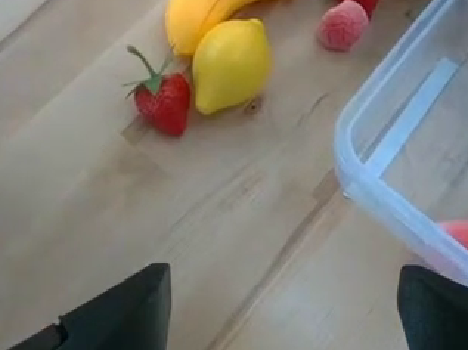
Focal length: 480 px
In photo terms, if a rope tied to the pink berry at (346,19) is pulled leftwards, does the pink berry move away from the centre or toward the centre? toward the centre
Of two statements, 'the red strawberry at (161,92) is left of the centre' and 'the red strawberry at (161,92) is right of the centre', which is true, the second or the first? the first
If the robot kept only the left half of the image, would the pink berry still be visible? no
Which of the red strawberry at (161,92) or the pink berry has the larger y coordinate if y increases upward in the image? the pink berry
